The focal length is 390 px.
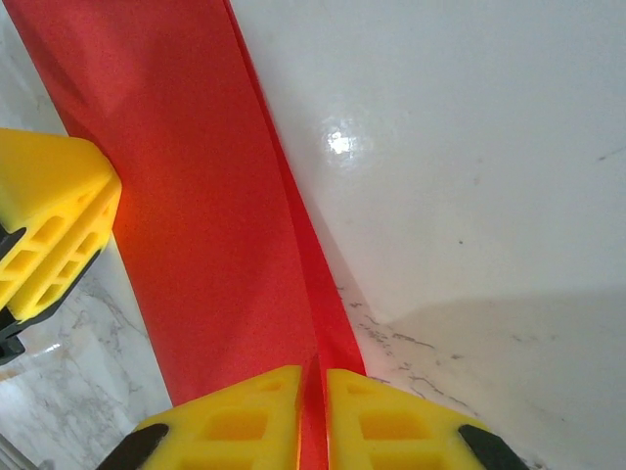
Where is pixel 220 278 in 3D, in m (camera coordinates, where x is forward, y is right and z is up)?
(0.123, -0.029, -0.013)

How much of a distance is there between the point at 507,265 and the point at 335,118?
4.7 centimetres

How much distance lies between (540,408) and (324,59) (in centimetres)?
8.7

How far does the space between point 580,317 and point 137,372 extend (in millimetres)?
183

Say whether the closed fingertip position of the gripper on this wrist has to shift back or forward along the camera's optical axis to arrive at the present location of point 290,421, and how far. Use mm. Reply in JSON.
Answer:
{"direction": "back", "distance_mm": 26}

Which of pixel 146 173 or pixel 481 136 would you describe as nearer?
pixel 481 136

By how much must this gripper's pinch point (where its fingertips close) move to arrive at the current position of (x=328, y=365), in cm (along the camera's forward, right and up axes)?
(1.3, 0.4, 0.1)

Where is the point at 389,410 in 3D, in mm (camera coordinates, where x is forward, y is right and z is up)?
(70, 14, -32)

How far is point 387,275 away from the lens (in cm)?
9.0

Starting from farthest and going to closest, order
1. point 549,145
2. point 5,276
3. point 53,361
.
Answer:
point 53,361
point 5,276
point 549,145

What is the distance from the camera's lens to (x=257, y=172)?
101mm

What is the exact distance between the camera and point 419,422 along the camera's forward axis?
68 mm

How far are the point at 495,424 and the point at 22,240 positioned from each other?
13.1 centimetres

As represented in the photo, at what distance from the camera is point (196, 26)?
0.099 metres

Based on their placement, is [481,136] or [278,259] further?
[278,259]

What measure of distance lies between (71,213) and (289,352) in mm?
82

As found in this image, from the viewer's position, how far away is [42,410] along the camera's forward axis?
30.6cm

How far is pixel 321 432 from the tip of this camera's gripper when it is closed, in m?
0.027

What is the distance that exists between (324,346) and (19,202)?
0.091 m

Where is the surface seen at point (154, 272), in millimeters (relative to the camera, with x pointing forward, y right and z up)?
(145, -60, -13)

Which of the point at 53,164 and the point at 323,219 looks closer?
the point at 323,219

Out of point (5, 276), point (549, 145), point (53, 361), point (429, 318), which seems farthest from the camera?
point (53, 361)

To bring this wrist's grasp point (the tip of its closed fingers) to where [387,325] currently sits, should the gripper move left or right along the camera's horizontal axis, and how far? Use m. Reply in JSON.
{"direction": "right", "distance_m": 0.018}

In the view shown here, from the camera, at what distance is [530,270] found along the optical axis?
0.238ft

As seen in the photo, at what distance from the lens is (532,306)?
0.074m

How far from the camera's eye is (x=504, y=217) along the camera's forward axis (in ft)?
0.238

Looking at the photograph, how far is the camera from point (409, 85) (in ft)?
0.246
